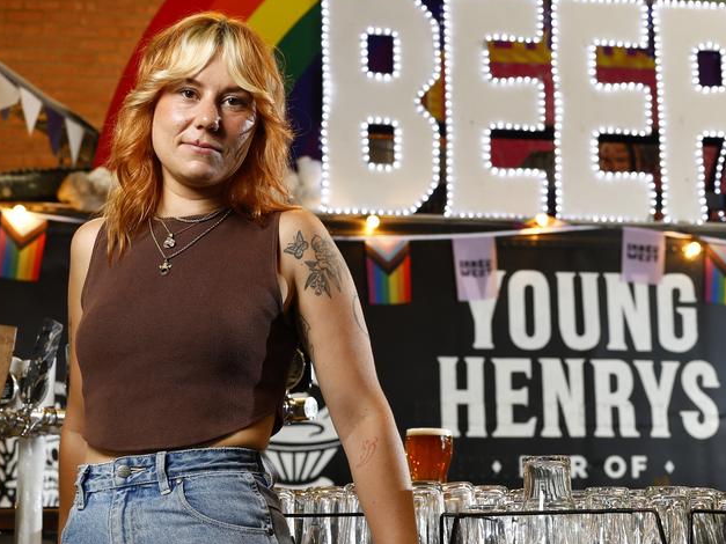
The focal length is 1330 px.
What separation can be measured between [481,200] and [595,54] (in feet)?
3.18

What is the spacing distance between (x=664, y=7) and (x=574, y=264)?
1380 millimetres

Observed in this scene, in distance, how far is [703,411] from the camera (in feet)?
20.3

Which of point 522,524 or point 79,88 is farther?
point 79,88

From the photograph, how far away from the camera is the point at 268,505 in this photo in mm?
1710

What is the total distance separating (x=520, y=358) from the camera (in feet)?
19.9

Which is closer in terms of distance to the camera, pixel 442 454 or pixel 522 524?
pixel 522 524

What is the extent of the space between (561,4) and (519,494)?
4676 millimetres

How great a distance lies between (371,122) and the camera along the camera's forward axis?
237 inches

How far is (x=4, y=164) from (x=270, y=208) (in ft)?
24.9

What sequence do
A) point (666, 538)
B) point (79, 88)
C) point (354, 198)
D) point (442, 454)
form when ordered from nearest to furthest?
point (666, 538), point (442, 454), point (354, 198), point (79, 88)

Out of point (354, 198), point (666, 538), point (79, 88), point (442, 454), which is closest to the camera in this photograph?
point (666, 538)

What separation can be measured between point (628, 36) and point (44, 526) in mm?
3920

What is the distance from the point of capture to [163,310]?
5.73 ft

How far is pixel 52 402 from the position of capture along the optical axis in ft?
9.45

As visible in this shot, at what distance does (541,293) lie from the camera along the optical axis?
611 cm

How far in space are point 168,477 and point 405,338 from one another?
4316 millimetres

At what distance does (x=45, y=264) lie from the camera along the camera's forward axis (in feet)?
19.1

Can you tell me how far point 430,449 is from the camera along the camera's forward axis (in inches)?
90.3

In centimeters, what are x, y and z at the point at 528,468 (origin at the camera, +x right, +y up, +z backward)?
(24, -29, -194)

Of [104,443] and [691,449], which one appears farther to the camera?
[691,449]

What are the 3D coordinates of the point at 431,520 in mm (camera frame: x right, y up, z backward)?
(95, -345, -1856)

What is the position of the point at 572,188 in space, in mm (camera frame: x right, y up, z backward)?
(973, 390, -6198)
